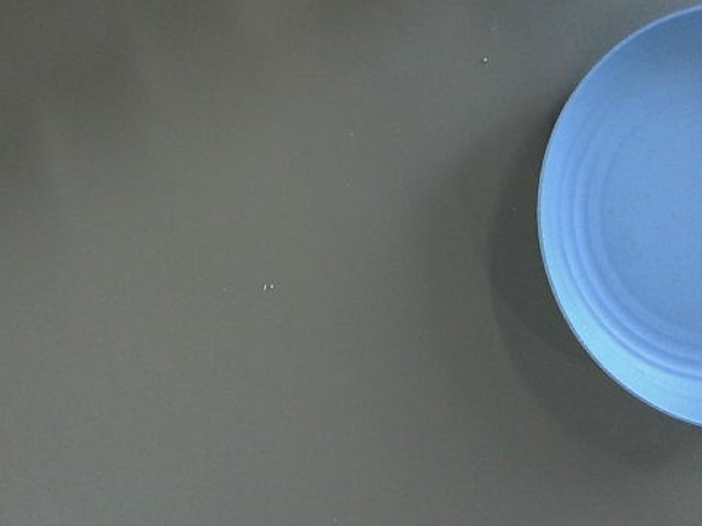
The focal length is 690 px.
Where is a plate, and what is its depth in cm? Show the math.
Location: (658, 182)
Endpoints: (658, 21), (658, 408)
Span in the image = 408 - 21 = 387 px
Physical span: about 20.6 cm
Depth = focal length * physical span / span in the image = 690 * 20.6 / 387 = 36.7 cm
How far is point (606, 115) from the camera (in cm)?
38.0
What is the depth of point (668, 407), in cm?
36.3
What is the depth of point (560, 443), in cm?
37.9
